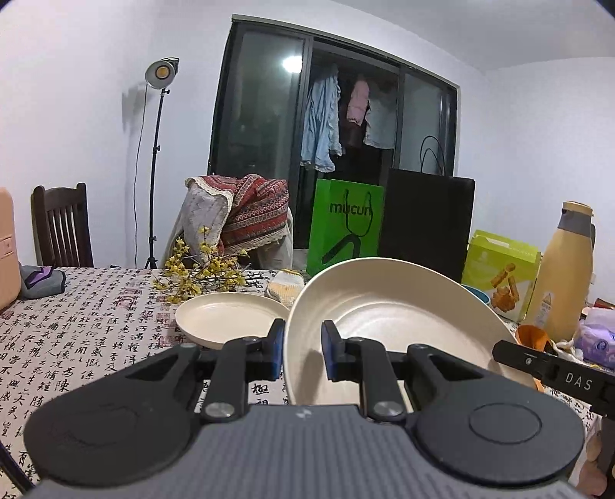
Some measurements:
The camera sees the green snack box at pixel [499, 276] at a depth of 24.6 in.
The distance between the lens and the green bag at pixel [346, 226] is 29.9 in.
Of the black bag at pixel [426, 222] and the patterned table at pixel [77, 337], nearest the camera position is the patterned table.
